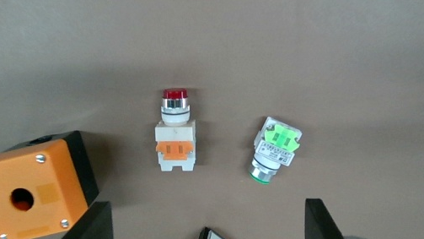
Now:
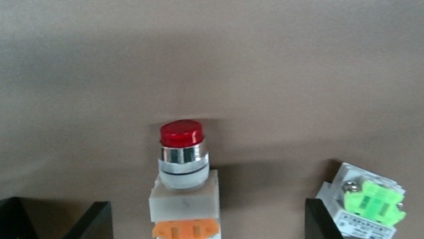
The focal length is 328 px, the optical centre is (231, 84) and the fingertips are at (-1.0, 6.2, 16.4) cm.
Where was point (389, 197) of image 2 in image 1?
[290, 134]
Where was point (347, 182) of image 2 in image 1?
[267, 126]
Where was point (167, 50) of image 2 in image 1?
[169, 48]
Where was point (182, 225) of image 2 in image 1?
[172, 144]
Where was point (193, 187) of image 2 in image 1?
[180, 122]
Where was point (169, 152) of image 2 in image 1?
[167, 101]
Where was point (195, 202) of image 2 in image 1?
[181, 131]
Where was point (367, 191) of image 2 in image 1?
[277, 130]
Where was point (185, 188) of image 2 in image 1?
[175, 122]
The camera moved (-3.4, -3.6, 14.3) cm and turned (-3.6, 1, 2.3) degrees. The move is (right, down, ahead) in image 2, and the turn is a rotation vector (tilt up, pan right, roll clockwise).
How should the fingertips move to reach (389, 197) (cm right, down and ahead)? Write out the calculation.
In image 1: (290, 134)
Lens distortion: small
Without the rotation = (290, 134) rotated by (3.6, -1, -2.3) degrees = (285, 111)
Shift in x = 285 − 389 = -104 px
Pixels from centre = 285 − 231 = 54 px
Depth = (focal length × move right − pixels from centre × move ahead) ÷ shift = (328 × (-3.4) − 54 × 14.3) ÷ (-104) = (-1115.2 − 772.2) ÷ (-104) = -1887.4 ÷ (-104) = 18.1 cm
Right of the camera = (x − centre x) × depth ÷ focal length = (389 − 231) × 18.1 ÷ 328 = 8.7 cm
Down from the camera = (y − centre y) × depth ÷ focal length = (197 − 84) × 18.1 ÷ 328 = 6.2 cm
From the fingertips = (right, down, depth) − fingertips = (8.7, 6.2, 18.1) − (-1.0, 6.2, 16.4) = (9.7, 0.0, 1.7) cm
Is that point where the fingertips would close? no
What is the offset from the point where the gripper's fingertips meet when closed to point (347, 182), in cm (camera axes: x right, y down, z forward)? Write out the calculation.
In image 1: (267, 126)
Lens distortion: small
Without the rotation = (267, 126) rotated by (3.6, -1, -2.3) degrees = (262, 104)
Shift in x = 262 − 347 = -85 px
Pixels from centre = 262 − 231 = 31 px
Depth = (focal length × move right − pixels from centre × move ahead) ÷ shift = (328 × (-3.4) − 31 × 14.3) ÷ (-85) = (-1115.2 − 443.3) ÷ (-85) = -1558.5 ÷ (-85) = 18.3 cm
Right of the camera = (x − centre x) × depth ÷ focal length = (347 − 231) × 18.3 ÷ 328 = 6.5 cm
Down from the camera = (y − centre y) × depth ÷ focal length = (182 − 84) × 18.3 ÷ 328 = 5.5 cm
From the fingertips = (right, down, depth) − fingertips = (6.5, 5.5, 18.3) − (-1.0, 6.2, 16.4) = (7.5, -0.7, 1.9) cm
Is that point where the fingertips would close? no
